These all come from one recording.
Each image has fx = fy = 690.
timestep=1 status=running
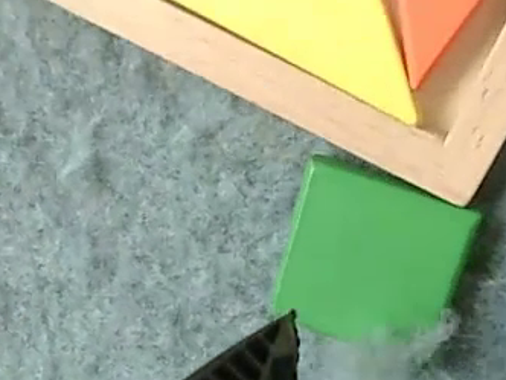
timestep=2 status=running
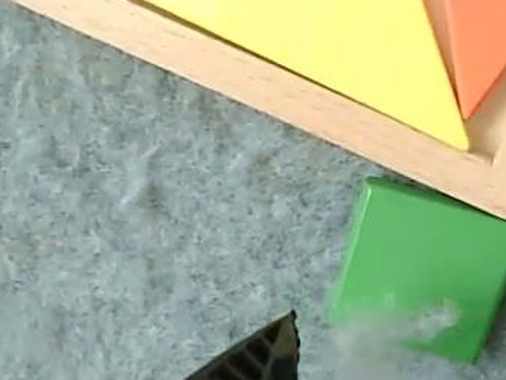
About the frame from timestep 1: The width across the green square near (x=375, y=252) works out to 3.4 cm.
